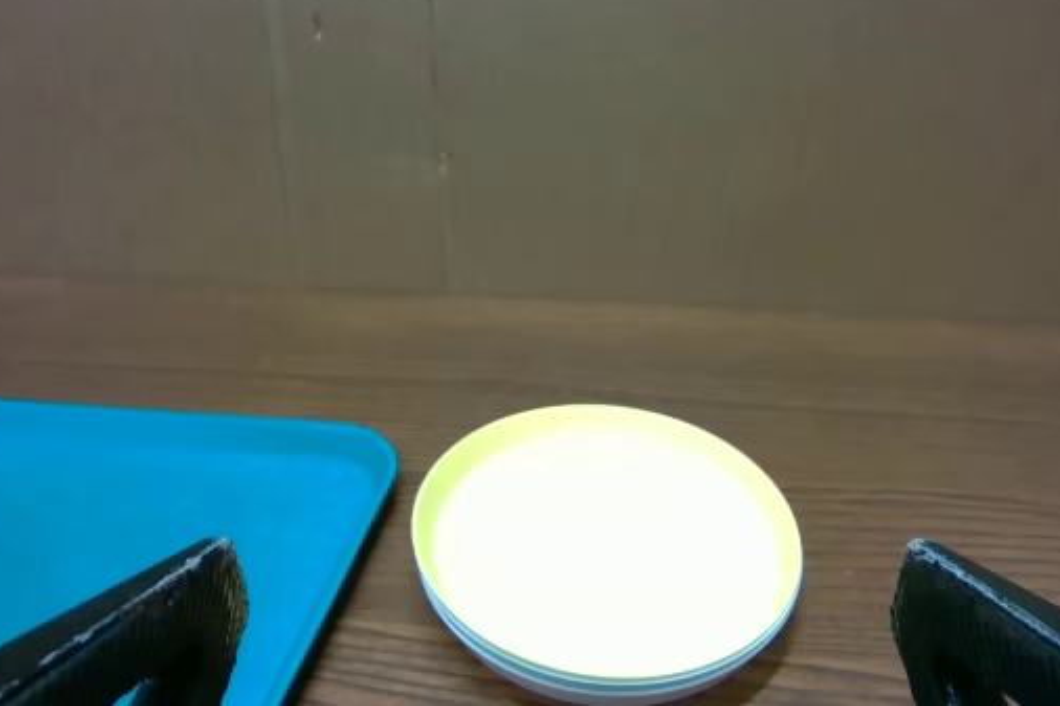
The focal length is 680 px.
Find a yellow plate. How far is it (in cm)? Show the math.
Pixel: (606, 535)
Edge pixels: (414, 531), (801, 552)
Span in the image = sqrt((801 - 414)**2 + (552 - 531)**2) = 388 px
Actual span ~ 17.8 cm
Distance from the camera = focal length * actual span / span in the image = 680 * 17.8 / 388 = 31.2 cm
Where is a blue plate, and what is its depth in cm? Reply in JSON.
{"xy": [57, 493], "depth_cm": 37.8}
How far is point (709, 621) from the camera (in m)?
0.29
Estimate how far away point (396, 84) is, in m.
0.57
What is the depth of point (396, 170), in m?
0.60
